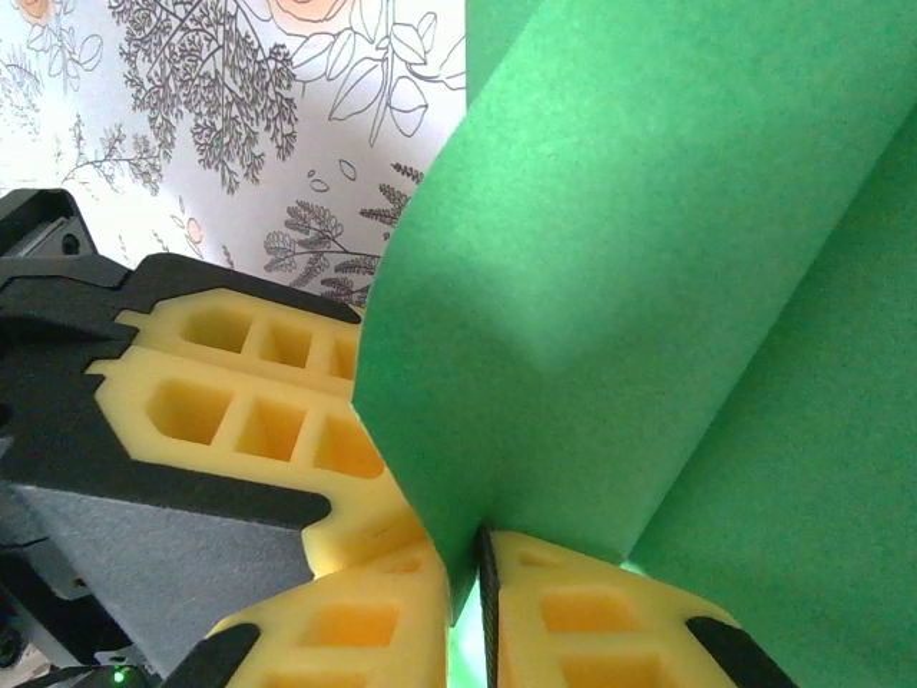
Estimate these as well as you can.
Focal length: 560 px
Question: Is the gap between the fingertips and the green paper at x=603, y=244 smaller than 80 mm?
a) Yes
b) No
Answer: a)

